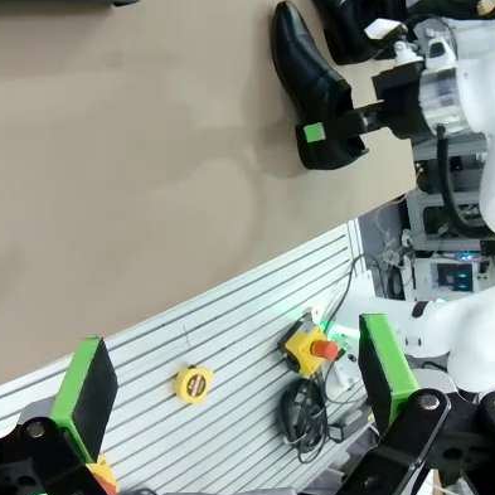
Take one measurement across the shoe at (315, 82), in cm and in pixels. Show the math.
Physical size ≈ 8.5 cm
Edge pixels: (286, 91), (340, 76)
Size in pixels = √((340 - 286)² + (91 - 76)²) = 56 px
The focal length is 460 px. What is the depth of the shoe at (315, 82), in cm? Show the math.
Distance from the camera = focal length · physical size / size in pixels = 460 · 8.5 / 56 = 69.8 cm
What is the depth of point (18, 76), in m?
0.429
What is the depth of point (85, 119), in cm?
48.2
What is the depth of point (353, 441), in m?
1.019
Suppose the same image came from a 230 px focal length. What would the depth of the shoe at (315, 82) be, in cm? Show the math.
Distance from the camera = focal length · physical size / size in pixels = 230 · 8.5 / 56 = 34.9 cm
